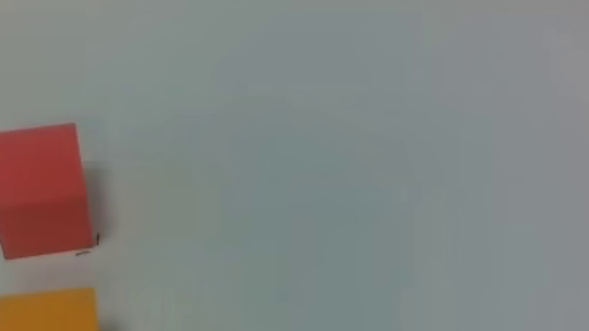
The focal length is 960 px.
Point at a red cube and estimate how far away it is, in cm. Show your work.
Position in the image: (34, 166)
Endpoints: (29, 129), (45, 254)
Apparent size = √((45 − 29)² + (254 − 129)²) = 126 px
True size ≈ 5.5 cm
Depth = focal length × true size / apparent size = 960 × 5.5 / 126 = 41.9 cm
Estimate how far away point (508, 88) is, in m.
0.478
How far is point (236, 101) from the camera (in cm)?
47.8
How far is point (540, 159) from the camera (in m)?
0.451
